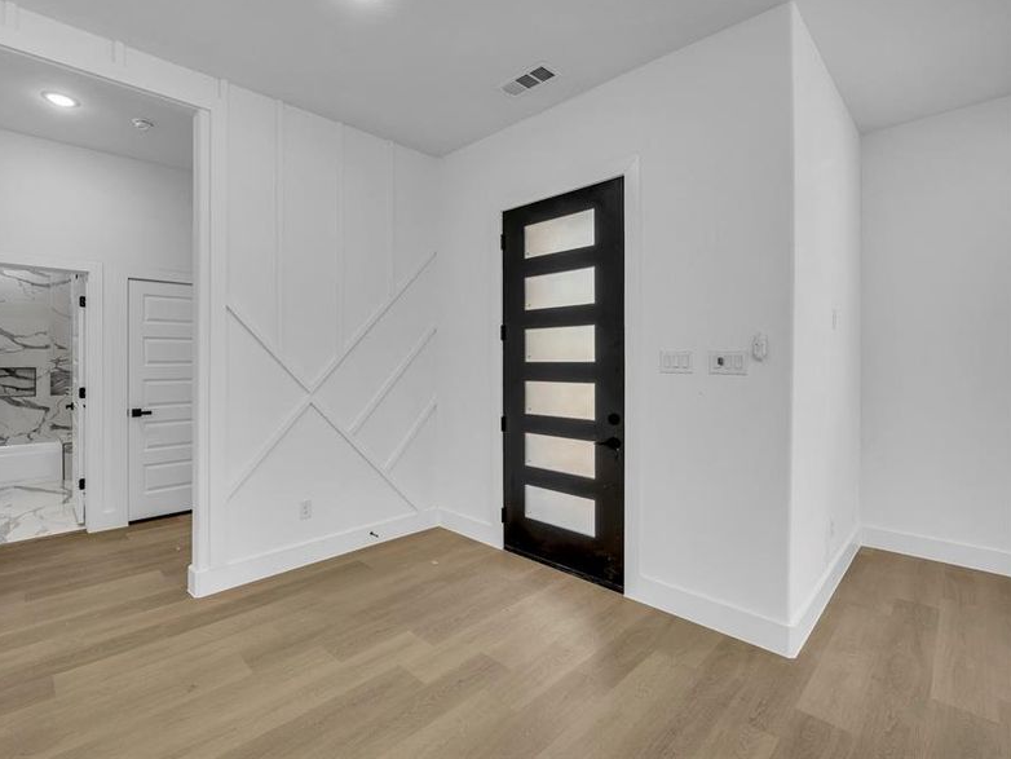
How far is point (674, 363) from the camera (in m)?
2.865
